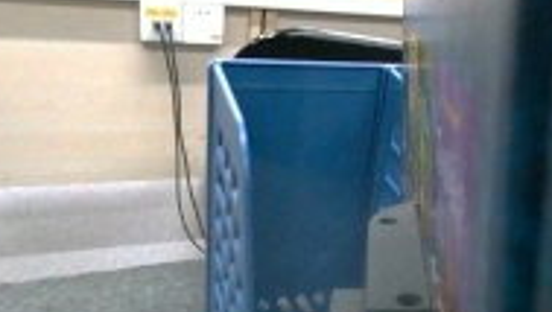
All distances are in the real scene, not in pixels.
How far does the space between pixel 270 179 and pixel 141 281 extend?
148.9 centimetres

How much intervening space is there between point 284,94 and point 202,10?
123.7 cm

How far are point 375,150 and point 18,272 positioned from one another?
5.298 feet

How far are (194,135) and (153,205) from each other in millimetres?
504

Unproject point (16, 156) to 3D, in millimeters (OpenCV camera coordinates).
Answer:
(-578, 6, 1565)

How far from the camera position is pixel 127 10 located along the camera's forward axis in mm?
1473

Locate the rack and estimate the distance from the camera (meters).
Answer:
(299,217), 0.337 meters

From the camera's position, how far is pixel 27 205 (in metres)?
2.030

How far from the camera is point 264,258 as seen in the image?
0.343m

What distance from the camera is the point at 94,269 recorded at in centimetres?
177.2

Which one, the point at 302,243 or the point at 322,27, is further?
the point at 322,27

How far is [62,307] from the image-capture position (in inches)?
64.08

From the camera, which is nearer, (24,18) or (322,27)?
(24,18)

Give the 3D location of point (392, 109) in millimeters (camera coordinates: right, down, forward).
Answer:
(57, -23, 306)

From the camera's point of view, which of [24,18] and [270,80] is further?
[24,18]

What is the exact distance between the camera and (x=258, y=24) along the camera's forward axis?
61.26 inches

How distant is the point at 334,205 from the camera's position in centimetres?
33.8

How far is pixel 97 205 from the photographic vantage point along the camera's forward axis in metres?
2.055
